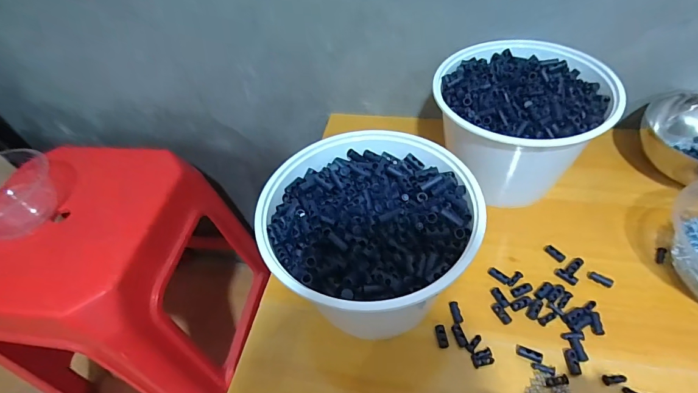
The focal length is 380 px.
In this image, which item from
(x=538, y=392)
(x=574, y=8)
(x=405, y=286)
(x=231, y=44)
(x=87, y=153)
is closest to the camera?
(x=405, y=286)

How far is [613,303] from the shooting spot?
334 mm

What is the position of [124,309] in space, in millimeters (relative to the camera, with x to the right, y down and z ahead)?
(-263, 133, 451)

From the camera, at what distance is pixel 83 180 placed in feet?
1.798

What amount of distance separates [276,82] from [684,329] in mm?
515

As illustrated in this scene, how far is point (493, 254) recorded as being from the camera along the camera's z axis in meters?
0.380

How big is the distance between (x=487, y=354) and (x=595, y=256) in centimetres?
15.4

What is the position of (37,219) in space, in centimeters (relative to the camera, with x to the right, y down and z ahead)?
(-41.8, 3.0, 51.8)

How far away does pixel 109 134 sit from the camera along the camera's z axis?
66.9cm

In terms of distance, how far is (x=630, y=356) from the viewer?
0.306 meters

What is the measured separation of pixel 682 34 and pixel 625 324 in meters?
0.299

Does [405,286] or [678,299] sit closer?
[405,286]

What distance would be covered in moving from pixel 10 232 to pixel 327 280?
476 millimetres

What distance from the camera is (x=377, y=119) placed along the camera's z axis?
1.750 feet

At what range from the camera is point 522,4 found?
404 mm

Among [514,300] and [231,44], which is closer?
[514,300]

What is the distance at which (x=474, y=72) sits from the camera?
0.390 m

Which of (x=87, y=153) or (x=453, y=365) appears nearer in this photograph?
(x=453, y=365)

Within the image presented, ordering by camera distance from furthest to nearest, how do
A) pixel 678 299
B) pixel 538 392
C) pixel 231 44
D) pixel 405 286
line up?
pixel 231 44
pixel 678 299
pixel 538 392
pixel 405 286

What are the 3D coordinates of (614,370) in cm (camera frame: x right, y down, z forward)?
(20.8, 13.6, 30.0)

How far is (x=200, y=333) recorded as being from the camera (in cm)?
98.2

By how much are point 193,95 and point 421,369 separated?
1.614ft

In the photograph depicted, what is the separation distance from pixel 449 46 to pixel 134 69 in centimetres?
45.0
